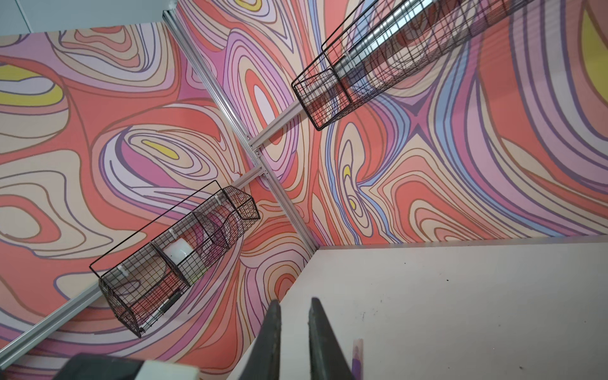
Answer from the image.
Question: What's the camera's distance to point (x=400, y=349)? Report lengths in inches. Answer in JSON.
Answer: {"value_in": 14.6}

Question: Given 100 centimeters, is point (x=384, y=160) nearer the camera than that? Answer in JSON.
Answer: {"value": true}

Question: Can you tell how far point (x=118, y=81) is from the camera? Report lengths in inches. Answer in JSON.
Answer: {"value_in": 24.3}

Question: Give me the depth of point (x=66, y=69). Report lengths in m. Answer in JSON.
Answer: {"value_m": 0.552}

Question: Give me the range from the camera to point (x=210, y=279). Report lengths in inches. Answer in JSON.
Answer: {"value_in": 25.4}

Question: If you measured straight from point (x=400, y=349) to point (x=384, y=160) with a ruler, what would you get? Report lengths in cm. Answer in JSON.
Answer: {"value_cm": 37.4}

